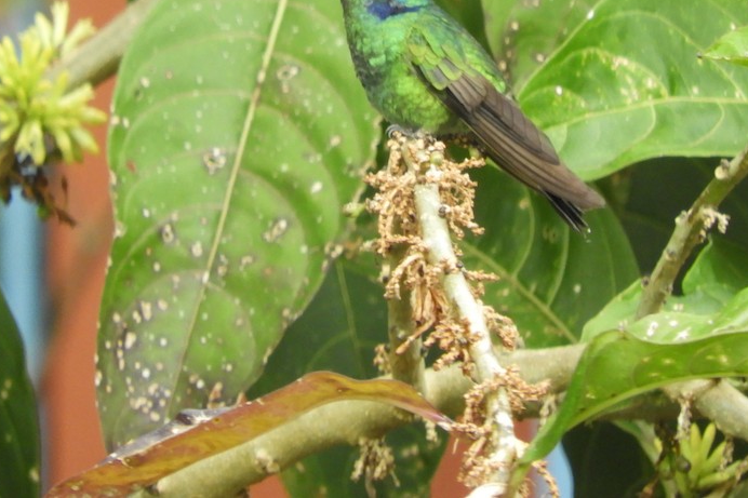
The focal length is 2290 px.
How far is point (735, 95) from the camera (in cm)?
49.9
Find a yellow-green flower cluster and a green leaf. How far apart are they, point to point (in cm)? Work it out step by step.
Yellow-green flower cluster: pixel (40, 92), depth ≈ 54.5 cm
Green leaf: pixel (223, 185), depth ≈ 52.2 cm
Offset in the image plane ≈ 4.9 cm
Depth offset = 54.5 - 52.2 = 2.3 cm
Total distance = sqrt(offset in the image plane^2 + depth offset^2) = sqrt(4.9^2 + 2.3^2) = 5.4 cm
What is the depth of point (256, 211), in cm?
52.0
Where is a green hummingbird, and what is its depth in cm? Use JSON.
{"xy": [443, 79], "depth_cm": 54.2}
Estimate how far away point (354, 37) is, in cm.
54.9
